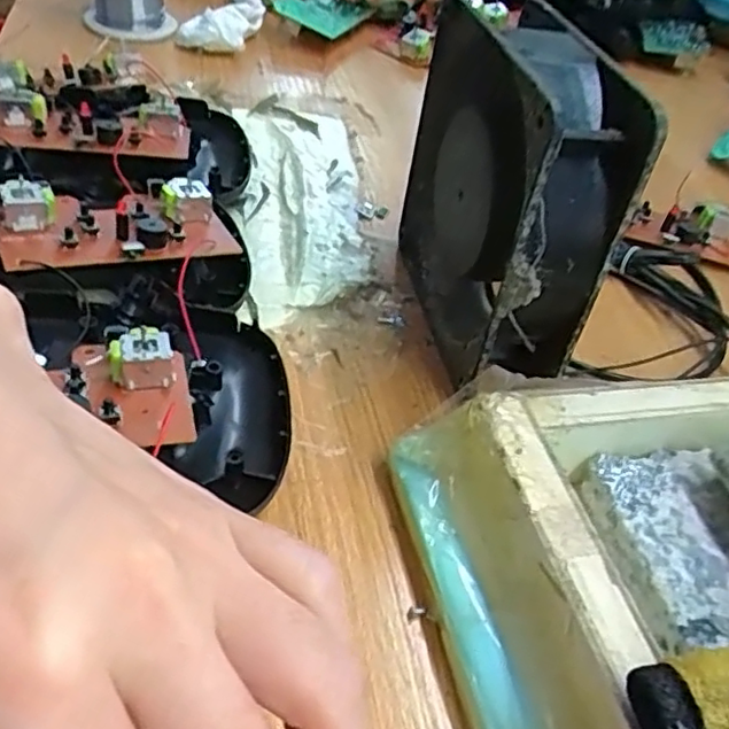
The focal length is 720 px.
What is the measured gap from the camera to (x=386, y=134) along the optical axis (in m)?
0.46

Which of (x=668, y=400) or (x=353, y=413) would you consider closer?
(x=668, y=400)

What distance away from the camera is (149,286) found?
0.949 ft

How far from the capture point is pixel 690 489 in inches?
9.49

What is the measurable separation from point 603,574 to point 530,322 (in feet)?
0.37

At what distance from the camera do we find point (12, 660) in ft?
0.34

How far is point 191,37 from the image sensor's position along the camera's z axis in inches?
19.96

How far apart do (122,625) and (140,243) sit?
203 millimetres

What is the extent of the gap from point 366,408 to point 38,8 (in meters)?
0.45

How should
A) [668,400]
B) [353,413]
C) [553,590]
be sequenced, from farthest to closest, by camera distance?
[353,413] > [668,400] > [553,590]

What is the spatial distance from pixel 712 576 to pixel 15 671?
0.630ft

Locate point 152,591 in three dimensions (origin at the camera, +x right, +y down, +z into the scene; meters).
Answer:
(-0.035, 0.038, 0.120)

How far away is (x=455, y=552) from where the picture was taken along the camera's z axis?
0.22 meters

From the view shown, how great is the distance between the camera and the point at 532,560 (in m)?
0.20

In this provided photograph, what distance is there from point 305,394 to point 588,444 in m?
0.11

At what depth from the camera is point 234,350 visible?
0.912ft

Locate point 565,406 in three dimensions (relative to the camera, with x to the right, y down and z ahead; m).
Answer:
(0.067, 0.014, 0.239)

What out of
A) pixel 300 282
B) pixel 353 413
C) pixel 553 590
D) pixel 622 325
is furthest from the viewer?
pixel 622 325

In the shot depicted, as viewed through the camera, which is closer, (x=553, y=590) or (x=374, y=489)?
(x=553, y=590)

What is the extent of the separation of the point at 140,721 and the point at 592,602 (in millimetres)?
117

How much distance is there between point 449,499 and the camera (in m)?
0.23

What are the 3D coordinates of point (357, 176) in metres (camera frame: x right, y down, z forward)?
(-0.004, -0.107, 0.418)

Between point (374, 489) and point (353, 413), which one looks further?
point (353, 413)
